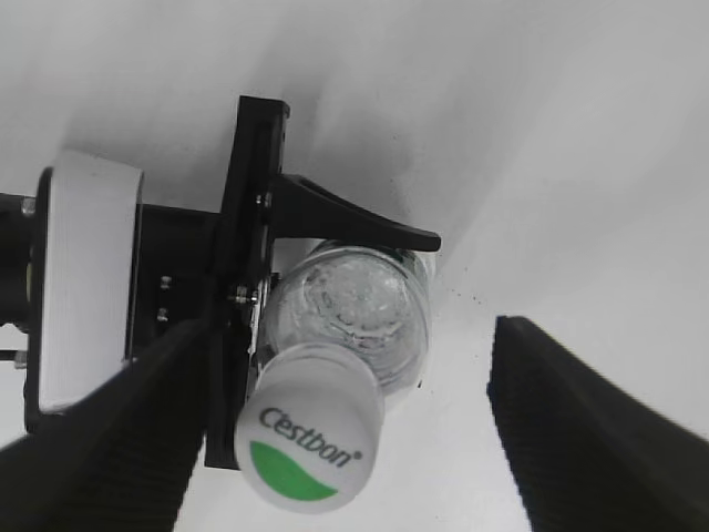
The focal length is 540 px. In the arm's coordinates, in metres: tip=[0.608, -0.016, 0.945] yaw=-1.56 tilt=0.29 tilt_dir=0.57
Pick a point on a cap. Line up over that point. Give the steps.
Cap: pixel (309, 441)
Where the gripper would land: (379, 285)
Gap right in the picture: about -0.008 m
Gap up in the picture: about -0.016 m
Picture right, in the arm's axes = (cos(yaw), sin(yaw)) = (cos(-1.56), sin(-1.56)) = (0.011, -1.000)
Picture up, in the arm's axes = (-sin(yaw), cos(yaw)) = (1.000, 0.011)
Move = gap right * picture right + gap up * picture up = -0.008 * (0.011, -1.000) + (-0.016) * (1.000, 0.011) = (-0.016, 0.008) m
Target = tip + move = (0.608, -0.016) + (-0.016, 0.008) = (0.592, -0.008) m
Length of the move = sqrt((-0.016)^2 + 0.008^2) = 0.018 m
Lined up before moving (within 0.02 m)? 0.018 < 0.02, so yes
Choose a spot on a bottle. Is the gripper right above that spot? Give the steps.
Bottle: pixel (356, 310)
Where the gripper would land: (379, 285)
Gap right in the picture: about -0.007 m
Gap up in the picture: about -0.008 m
Picture right, in the arm's axes = (cos(yaw), sin(yaw)) = (cos(-1.56), sin(-1.56)) = (0.011, -1.000)
Picture up, in the arm's axes = (-sin(yaw), cos(yaw)) = (1.000, 0.011)
Move = gap right * picture right + gap up * picture up = -0.007 * (0.011, -1.000) + (-0.008) * (1.000, 0.011) = (-0.008, 0.007) m
Target = tip + move = (0.608, -0.016) + (-0.008, 0.007) = (0.600, -0.009) m
Length of the move = sqrt((-0.008)^2 + 0.007^2) = 0.011 m
Lined up (within 0.02 m)? 0.011 < 0.02, so yes
